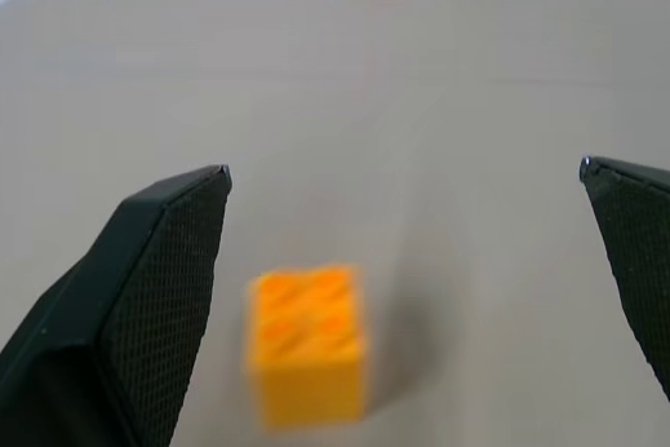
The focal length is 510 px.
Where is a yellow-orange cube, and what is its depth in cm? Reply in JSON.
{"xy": [309, 344], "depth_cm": 14.3}
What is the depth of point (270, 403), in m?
0.148
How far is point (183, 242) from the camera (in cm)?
7.8
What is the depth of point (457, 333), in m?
0.186
